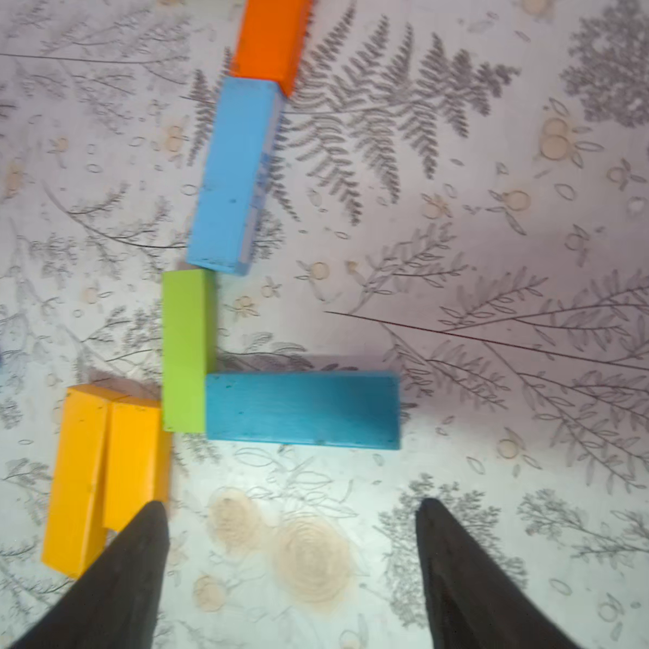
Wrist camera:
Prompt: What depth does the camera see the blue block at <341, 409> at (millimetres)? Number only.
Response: 158

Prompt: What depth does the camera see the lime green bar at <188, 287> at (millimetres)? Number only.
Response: 182

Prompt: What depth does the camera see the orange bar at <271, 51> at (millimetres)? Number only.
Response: 173

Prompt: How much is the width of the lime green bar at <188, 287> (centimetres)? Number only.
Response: 2.7

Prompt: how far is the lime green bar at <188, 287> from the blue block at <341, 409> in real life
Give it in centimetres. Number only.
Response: 9.2

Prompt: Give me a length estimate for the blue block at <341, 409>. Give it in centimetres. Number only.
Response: 8.8

